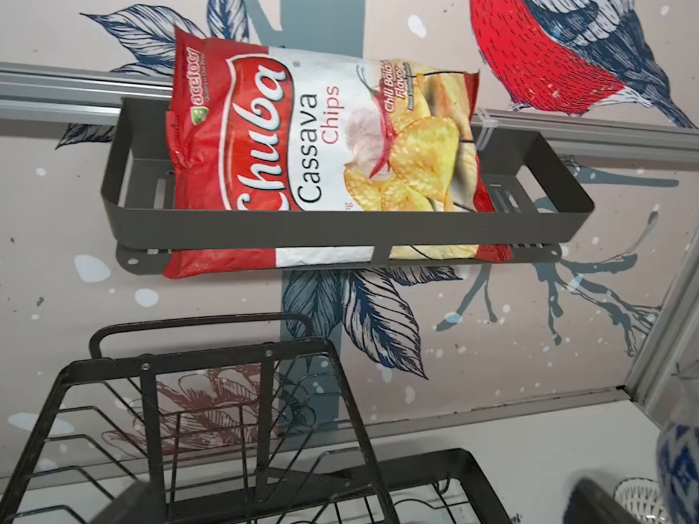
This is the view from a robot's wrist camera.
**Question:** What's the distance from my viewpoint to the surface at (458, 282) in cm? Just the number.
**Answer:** 59

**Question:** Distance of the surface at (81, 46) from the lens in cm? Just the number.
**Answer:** 37

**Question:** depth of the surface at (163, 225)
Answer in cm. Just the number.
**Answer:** 28

